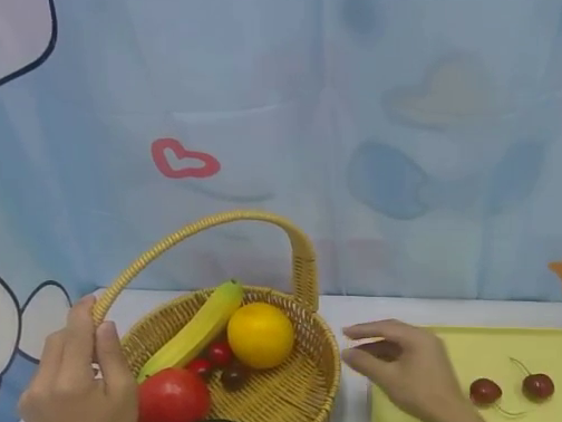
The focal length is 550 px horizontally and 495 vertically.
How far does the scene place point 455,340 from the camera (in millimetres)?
636

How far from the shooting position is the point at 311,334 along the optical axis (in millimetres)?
632

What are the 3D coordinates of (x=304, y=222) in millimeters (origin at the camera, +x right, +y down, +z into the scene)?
(29, 15, 660)

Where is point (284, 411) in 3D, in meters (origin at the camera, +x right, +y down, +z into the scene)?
(0.003, 0.253, 0.599)

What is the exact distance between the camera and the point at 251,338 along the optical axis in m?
0.603

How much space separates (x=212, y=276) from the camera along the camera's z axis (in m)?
0.726

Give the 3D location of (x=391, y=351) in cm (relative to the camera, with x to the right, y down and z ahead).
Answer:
(10.4, 14.6, 49.6)

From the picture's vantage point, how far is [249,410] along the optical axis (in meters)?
0.603

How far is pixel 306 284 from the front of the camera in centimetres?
59.5

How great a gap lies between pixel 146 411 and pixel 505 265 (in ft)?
1.492

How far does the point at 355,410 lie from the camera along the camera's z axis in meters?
0.591

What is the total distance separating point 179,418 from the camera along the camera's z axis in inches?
21.78

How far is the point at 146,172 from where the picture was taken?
60.7 centimetres
